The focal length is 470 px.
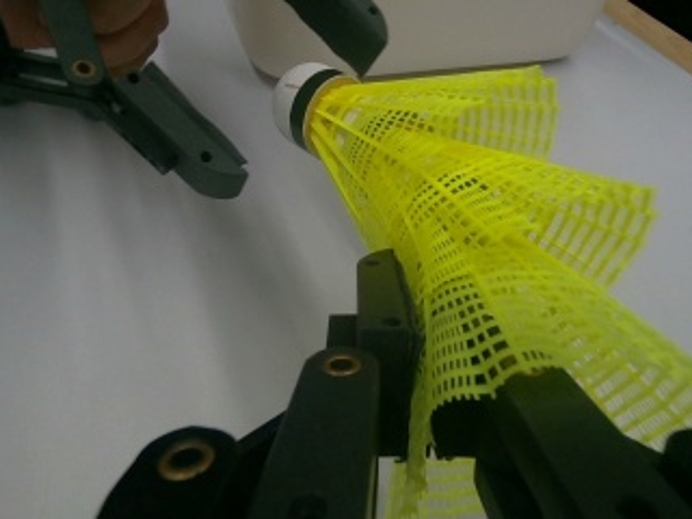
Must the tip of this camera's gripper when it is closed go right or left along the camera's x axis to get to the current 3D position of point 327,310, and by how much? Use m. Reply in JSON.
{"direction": "left", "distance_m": 0.021}

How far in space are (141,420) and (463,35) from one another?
26.6 cm

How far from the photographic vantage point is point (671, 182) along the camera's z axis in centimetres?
26.0

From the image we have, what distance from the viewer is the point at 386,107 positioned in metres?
0.114

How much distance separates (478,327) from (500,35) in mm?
276

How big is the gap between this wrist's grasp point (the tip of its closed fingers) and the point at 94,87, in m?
0.094

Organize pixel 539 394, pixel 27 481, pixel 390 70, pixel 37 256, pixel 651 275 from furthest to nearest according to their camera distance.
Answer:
pixel 390 70, pixel 651 275, pixel 37 256, pixel 27 481, pixel 539 394

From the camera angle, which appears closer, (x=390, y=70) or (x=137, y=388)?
(x=137, y=388)

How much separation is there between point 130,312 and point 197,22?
0.737 feet

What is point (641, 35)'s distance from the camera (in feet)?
1.316

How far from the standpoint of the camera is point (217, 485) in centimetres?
5.1

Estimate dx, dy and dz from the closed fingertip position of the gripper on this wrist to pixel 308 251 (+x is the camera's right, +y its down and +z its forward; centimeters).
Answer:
(-3.0, -1.0, 9.4)

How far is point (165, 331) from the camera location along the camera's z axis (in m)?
0.177

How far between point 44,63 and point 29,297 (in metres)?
0.094

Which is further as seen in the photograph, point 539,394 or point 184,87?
point 184,87

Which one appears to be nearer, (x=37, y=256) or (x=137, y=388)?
(x=137, y=388)

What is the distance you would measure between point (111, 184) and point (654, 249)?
0.861 ft

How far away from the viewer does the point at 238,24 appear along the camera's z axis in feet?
0.875

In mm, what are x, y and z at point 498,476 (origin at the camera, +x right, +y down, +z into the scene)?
(22, 31, 65)

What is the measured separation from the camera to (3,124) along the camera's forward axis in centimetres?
23.7

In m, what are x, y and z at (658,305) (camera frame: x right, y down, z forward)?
(0.141, 0.021, 0.204)

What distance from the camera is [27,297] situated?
18.1 centimetres

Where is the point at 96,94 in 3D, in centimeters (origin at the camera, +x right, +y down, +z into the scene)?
(-6.5, -4.3, 12.6)

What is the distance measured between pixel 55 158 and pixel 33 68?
11.7cm

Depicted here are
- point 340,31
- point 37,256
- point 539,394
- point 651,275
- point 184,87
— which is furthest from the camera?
point 184,87

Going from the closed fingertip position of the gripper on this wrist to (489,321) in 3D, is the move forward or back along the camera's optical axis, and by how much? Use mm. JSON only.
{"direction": "back", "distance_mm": 37}

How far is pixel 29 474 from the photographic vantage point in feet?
0.473
